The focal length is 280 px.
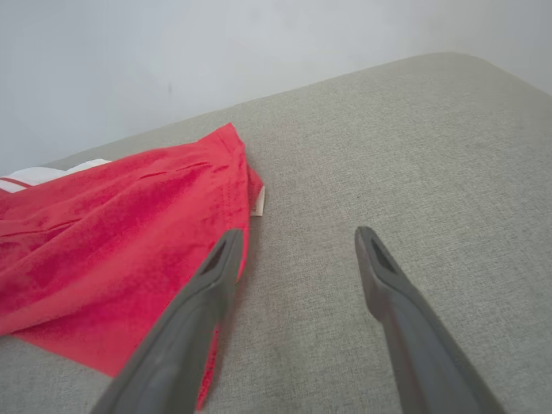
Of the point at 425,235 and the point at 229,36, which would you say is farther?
the point at 229,36

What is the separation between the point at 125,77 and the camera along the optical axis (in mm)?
539

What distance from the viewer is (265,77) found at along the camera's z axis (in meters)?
0.550

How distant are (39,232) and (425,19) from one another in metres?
0.624

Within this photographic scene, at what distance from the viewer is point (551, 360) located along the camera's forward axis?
0.119 meters

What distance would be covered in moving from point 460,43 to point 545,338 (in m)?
0.581

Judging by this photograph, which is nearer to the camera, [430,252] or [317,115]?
[430,252]

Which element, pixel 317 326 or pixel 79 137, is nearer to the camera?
pixel 317 326

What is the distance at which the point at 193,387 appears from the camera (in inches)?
2.71

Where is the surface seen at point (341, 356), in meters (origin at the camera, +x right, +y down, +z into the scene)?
(0.036, 0.083, 0.147)

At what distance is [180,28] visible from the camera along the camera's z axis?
0.495 m

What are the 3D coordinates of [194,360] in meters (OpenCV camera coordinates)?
(-0.020, 0.038, 0.070)

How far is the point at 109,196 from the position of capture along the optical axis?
0.793 ft

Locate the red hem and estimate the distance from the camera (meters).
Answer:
[84,242], 0.224 meters

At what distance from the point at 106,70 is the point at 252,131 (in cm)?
36.2

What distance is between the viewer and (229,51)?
0.520m

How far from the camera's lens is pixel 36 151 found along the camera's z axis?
2.020ft
